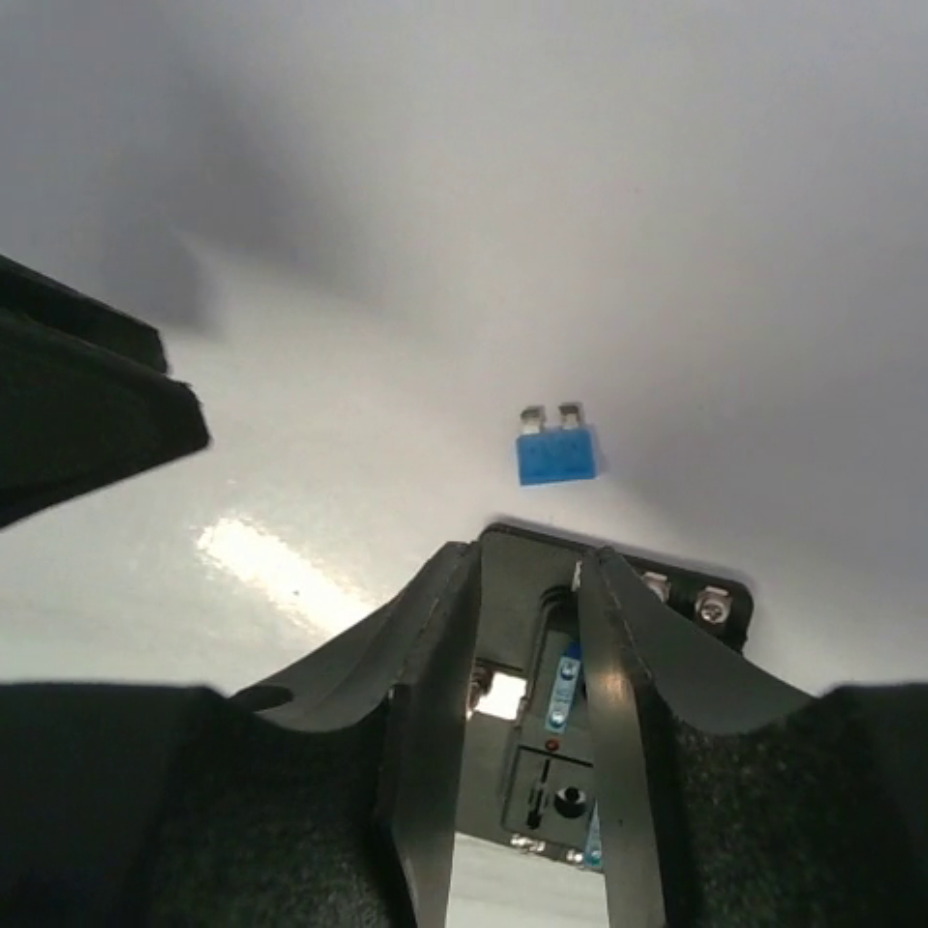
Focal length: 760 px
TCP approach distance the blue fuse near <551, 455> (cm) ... 4
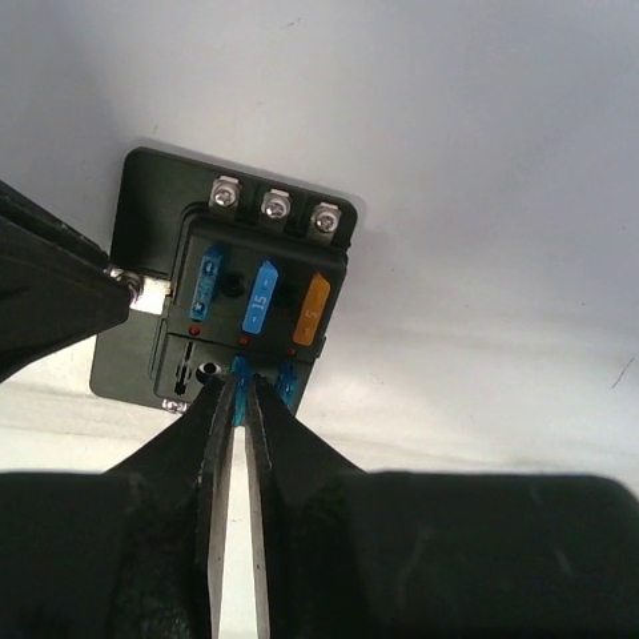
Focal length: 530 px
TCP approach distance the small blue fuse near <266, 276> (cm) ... 2
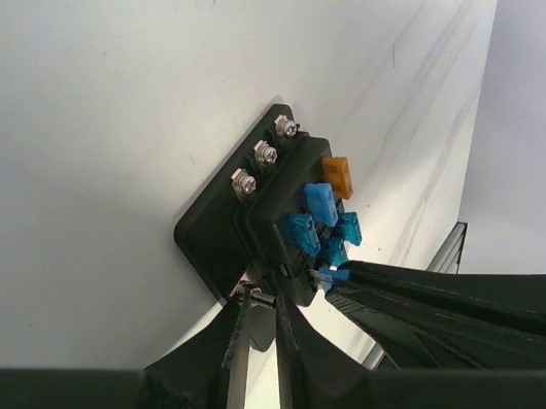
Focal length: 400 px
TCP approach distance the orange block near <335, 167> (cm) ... 3
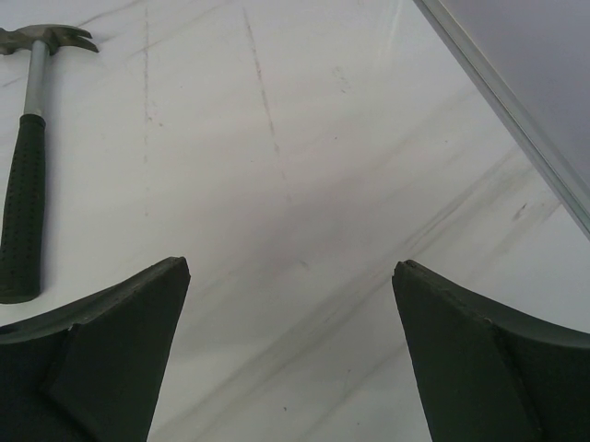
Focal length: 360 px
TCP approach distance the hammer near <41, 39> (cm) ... 22
